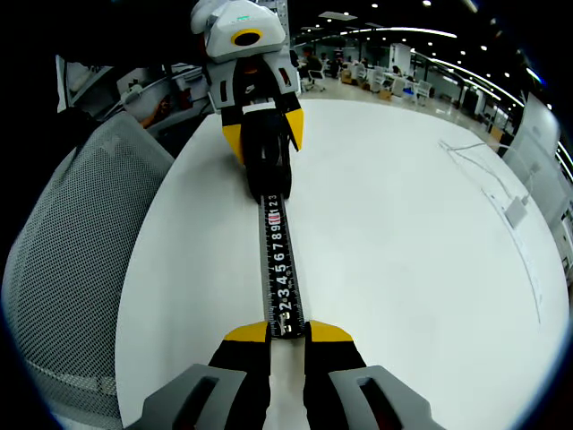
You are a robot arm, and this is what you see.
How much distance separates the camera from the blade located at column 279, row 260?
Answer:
147 mm
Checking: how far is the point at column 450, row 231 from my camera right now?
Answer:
156 mm
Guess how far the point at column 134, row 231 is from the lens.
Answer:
217 mm
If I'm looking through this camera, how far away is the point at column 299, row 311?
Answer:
120 mm
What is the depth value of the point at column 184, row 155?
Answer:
309 mm
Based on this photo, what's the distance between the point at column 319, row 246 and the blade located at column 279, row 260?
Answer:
37 mm
